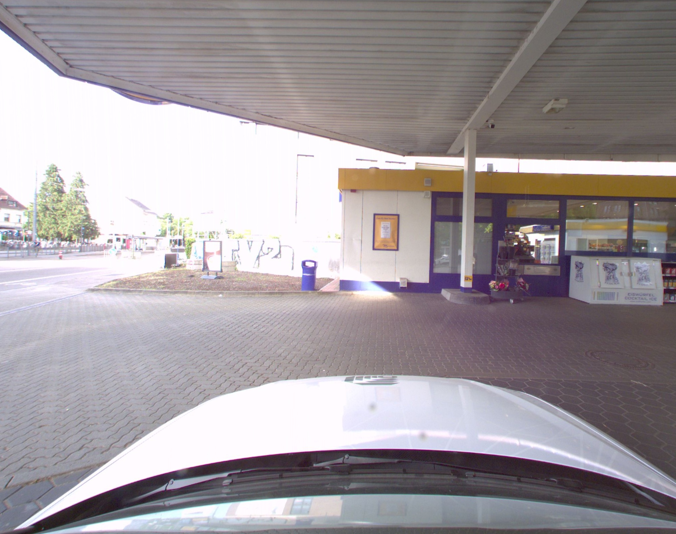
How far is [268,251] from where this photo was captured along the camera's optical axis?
1741cm

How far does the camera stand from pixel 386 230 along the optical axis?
920cm

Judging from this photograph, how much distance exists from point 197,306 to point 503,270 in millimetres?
7864

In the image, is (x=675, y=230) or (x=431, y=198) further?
(x=675, y=230)

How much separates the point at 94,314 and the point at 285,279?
700cm

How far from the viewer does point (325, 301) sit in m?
8.43

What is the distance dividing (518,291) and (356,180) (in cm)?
527

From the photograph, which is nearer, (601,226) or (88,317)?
(88,317)

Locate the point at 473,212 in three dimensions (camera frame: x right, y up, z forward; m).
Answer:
(3.54, 1.39, 8.02)

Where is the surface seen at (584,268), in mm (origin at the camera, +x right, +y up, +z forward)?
(6528, -41, 7938)

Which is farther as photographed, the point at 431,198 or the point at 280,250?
the point at 280,250

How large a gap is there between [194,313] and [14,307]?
533 cm

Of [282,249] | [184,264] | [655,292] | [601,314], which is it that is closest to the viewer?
[601,314]

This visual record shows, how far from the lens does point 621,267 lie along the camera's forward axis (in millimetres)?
7633

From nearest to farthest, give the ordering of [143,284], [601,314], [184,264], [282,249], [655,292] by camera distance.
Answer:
[601,314]
[655,292]
[143,284]
[282,249]
[184,264]

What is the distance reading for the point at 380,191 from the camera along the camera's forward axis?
362 inches

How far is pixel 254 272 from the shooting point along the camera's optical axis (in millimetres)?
18230

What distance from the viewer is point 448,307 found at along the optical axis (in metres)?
7.41

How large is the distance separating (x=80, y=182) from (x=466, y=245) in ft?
275

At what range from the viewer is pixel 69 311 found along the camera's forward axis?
8.49 metres

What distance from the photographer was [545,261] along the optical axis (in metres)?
8.75

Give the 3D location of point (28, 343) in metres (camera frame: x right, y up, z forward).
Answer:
(-5.08, -1.23, 5.89)

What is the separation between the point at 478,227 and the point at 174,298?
29.8 feet
